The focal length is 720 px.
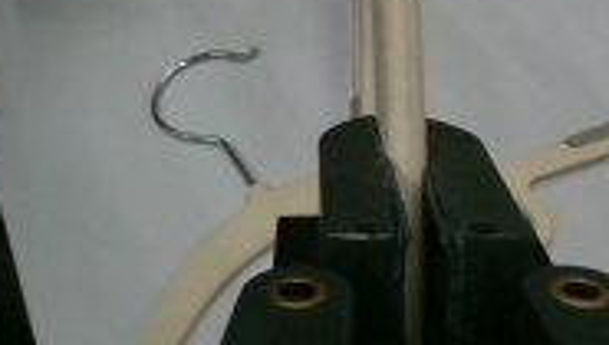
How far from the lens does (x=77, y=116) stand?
0.298 m

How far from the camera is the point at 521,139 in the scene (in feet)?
0.837

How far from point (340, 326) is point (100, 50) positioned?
0.917 ft

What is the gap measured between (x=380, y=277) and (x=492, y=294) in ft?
0.039

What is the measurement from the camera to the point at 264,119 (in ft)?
0.919

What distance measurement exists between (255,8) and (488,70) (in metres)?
0.110

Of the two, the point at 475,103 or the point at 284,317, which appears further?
the point at 475,103

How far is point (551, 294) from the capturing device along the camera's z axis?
0.071 metres

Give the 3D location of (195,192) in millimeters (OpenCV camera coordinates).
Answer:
(-39, 7, 264)

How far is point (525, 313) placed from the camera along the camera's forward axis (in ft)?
0.232

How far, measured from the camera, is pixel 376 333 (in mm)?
78

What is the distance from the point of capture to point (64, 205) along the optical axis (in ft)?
0.888

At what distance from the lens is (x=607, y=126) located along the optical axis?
250mm

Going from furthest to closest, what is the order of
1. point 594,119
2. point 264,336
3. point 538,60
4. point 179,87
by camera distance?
point 179,87, point 538,60, point 594,119, point 264,336

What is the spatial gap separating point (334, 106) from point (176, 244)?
0.263 ft

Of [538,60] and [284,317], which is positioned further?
[538,60]

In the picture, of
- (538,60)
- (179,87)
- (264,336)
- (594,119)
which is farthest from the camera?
(179,87)

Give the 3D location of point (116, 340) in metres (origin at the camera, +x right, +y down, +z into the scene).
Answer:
(-0.060, 0.054, 0.235)

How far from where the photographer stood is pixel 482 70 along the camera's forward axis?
27.8 centimetres

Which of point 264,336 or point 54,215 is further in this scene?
point 54,215

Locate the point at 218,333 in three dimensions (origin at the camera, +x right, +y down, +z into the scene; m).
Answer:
(-0.027, 0.051, 0.230)

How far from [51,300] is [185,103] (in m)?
0.092

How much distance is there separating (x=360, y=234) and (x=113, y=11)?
0.945 feet
